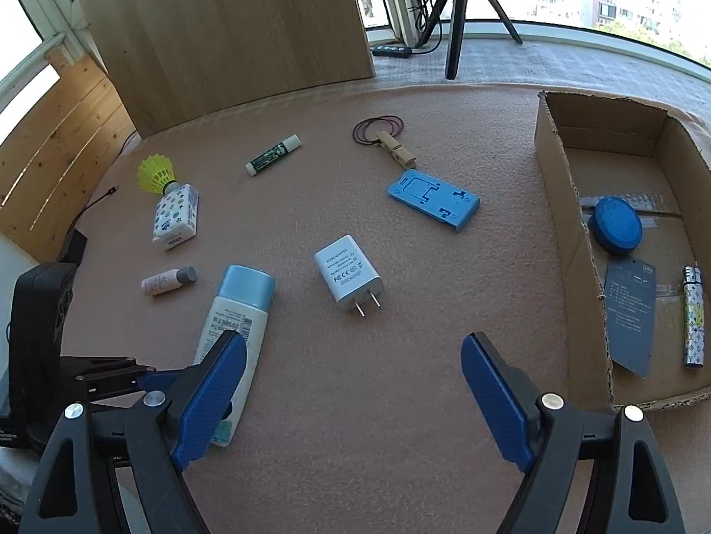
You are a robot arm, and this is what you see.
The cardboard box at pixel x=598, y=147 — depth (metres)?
0.23 metres
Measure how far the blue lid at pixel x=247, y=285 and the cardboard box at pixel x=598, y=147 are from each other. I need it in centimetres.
36 centimetres
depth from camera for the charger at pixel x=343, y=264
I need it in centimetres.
23 centimetres
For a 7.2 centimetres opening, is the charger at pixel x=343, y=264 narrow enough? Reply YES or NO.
YES
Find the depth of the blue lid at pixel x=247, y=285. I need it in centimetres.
24 centimetres
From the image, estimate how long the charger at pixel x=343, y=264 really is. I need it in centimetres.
5 centimetres
